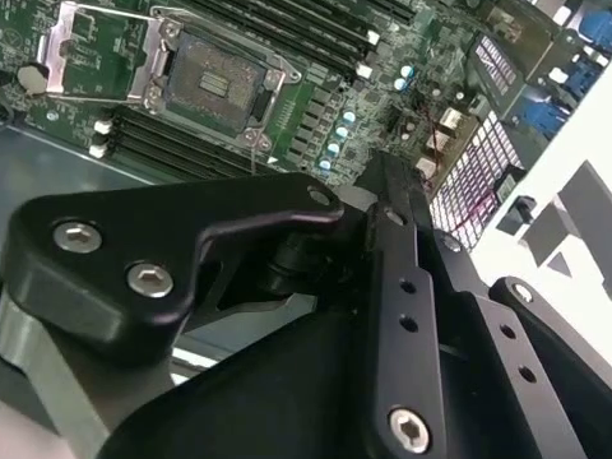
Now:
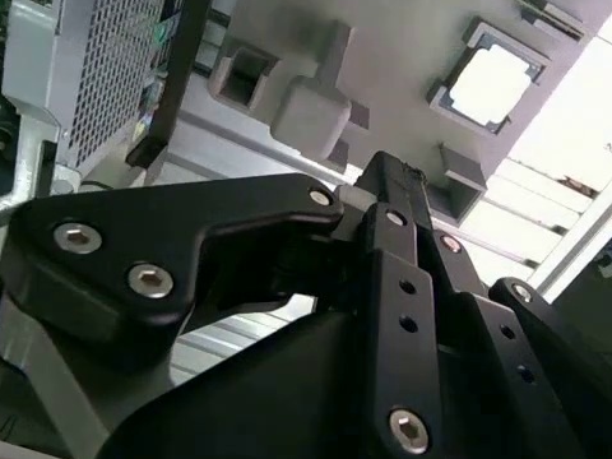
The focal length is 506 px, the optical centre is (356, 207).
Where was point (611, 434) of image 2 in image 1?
on the gripper
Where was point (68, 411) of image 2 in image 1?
on the gripper
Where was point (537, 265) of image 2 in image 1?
out of view
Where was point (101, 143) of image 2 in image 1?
hidden
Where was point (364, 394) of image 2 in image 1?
on the gripper
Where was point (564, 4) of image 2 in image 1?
out of view
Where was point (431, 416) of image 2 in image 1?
on the gripper
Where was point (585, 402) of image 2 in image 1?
on the gripper
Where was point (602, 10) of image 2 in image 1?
out of view
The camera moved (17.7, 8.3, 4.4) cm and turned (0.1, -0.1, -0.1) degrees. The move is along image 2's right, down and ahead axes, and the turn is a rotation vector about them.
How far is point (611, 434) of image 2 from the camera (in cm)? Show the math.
In image 1: it moves with the camera, so can't triangulate
Depth by eye ~ 8.9 cm
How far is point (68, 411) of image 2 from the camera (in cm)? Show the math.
In image 1: it moves with the camera, so can't triangulate
Depth by eye ~ 6.6 cm
